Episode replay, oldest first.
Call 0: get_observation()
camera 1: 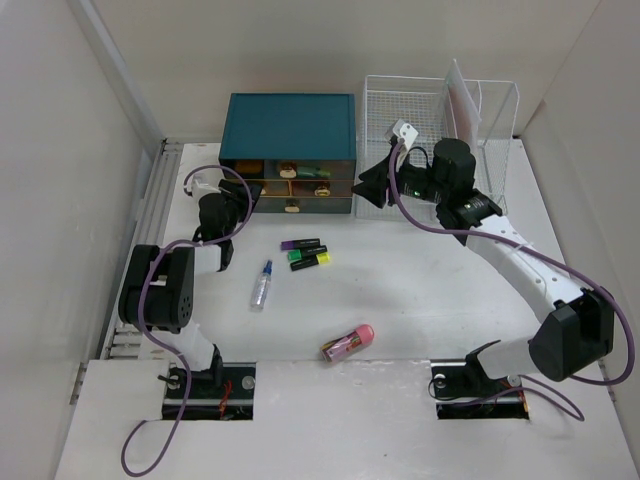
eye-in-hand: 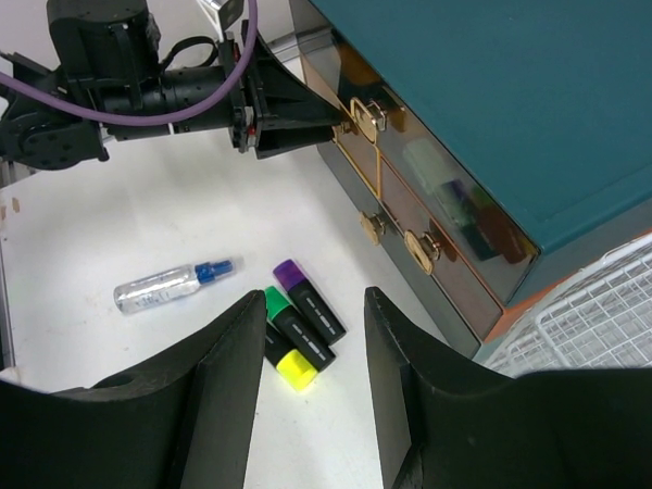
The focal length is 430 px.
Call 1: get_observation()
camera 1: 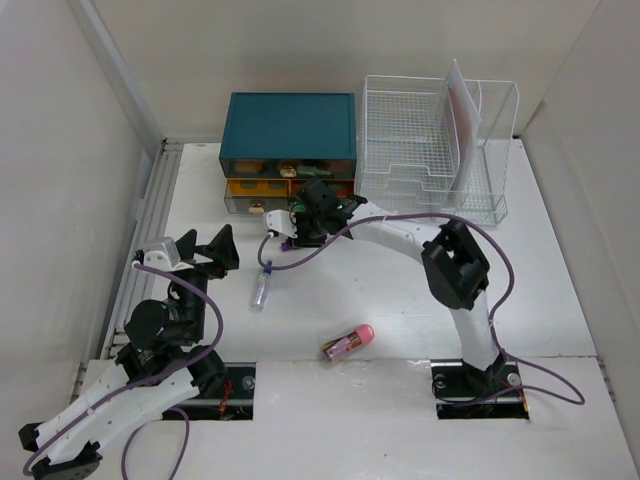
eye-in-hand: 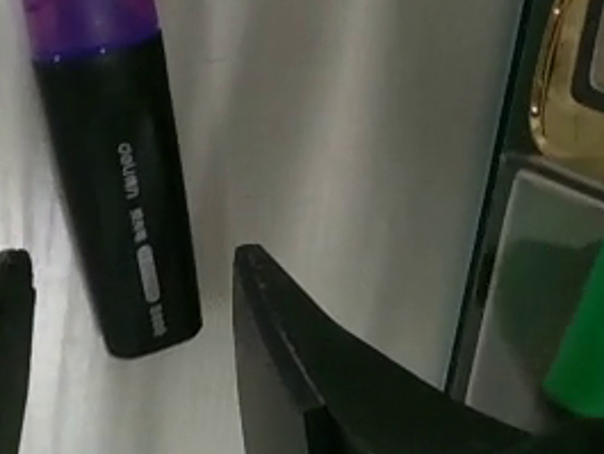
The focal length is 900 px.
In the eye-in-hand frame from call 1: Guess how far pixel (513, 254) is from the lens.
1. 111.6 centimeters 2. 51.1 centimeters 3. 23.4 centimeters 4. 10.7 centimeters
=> 3.
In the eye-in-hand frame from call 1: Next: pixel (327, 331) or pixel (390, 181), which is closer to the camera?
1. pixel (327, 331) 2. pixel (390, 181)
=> 1.
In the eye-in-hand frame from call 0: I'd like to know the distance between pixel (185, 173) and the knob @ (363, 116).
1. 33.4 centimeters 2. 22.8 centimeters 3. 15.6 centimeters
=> 1.
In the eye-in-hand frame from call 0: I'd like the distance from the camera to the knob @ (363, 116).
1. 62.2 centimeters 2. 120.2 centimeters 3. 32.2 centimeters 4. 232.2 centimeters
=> 3.
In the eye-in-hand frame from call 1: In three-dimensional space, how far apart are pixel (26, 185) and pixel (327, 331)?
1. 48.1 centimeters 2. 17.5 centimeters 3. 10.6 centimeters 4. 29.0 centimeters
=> 3.
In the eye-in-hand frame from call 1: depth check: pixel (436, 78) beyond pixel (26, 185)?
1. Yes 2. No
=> 1.
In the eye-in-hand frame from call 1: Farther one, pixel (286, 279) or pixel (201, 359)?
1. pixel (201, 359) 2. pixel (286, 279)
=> 1.
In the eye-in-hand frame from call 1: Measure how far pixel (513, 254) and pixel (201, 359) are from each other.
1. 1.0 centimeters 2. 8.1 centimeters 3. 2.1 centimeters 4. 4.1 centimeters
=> 2.
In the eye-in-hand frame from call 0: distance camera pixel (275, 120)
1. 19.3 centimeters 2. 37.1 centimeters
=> 2.
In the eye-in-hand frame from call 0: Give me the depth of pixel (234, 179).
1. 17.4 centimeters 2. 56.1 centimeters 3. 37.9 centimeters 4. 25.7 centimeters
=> 2.
